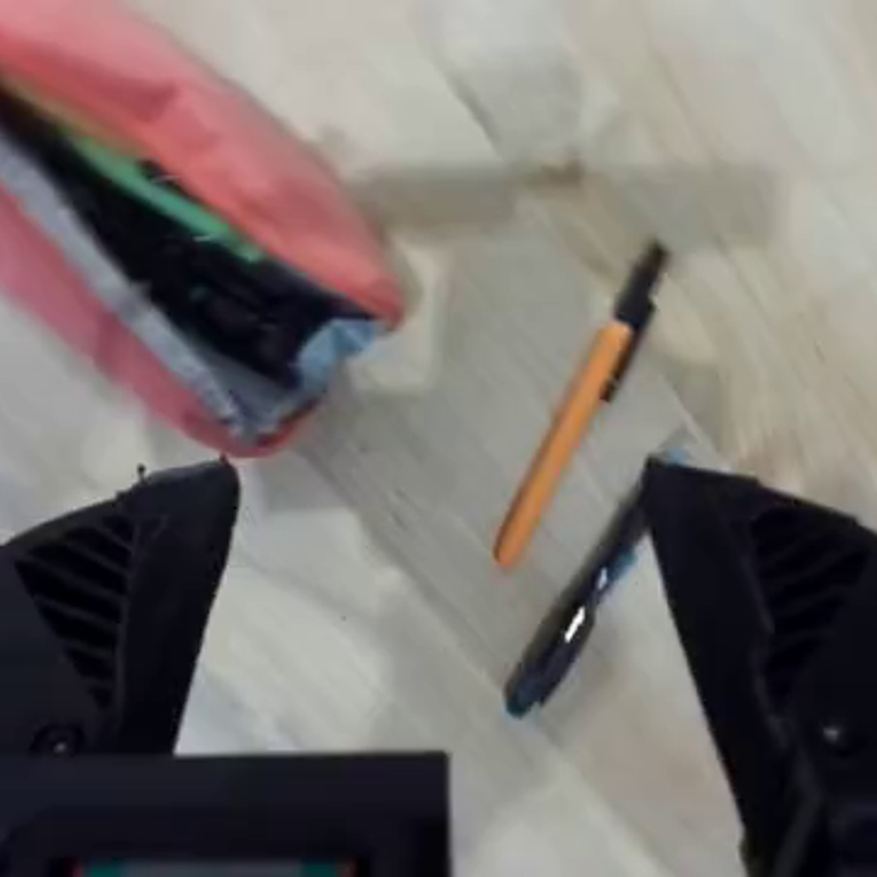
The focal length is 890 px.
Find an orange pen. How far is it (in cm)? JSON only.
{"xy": [615, 342], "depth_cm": 34.8}
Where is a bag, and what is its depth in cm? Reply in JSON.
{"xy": [135, 203], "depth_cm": 29.9}
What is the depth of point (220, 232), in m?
0.30
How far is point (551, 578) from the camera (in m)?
0.38
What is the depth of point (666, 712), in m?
0.40
